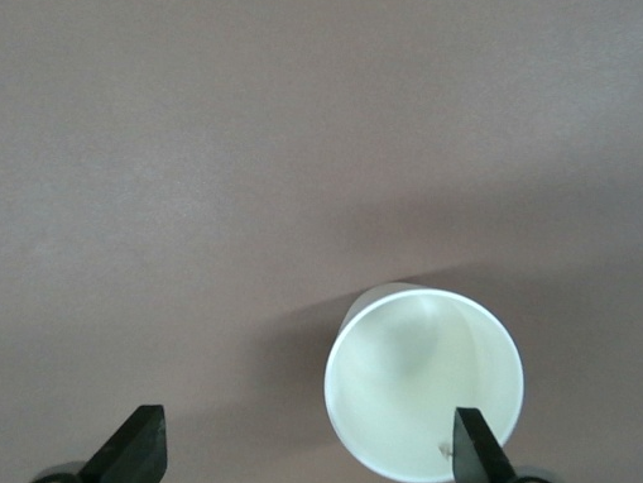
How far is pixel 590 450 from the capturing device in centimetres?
27.1

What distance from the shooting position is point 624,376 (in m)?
0.268

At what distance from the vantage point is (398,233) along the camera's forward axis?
10.39 inches

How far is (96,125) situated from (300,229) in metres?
0.120

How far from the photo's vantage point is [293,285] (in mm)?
267

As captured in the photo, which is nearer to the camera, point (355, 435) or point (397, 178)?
point (355, 435)

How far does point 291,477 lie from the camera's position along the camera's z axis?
274 millimetres

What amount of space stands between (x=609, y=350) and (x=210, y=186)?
23.9 centimetres

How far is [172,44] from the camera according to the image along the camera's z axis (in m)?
0.258

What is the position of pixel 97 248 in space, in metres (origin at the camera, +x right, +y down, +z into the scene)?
(-0.120, 0.004, 0.266)

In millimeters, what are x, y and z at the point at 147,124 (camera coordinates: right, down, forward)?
(-92, -61, 261)

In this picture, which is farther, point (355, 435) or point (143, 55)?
point (143, 55)

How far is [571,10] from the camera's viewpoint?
25.5 centimetres

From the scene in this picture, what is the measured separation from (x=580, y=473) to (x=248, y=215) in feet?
0.784

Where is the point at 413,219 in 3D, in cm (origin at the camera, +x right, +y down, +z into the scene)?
(5.0, -1.2, 26.3)

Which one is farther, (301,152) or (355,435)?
(301,152)

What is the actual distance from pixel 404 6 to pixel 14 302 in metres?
0.262

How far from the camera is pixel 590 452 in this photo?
27.1 cm

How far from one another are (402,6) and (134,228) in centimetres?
18.4

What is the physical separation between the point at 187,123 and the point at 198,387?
0.143 meters

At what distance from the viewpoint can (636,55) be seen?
256mm
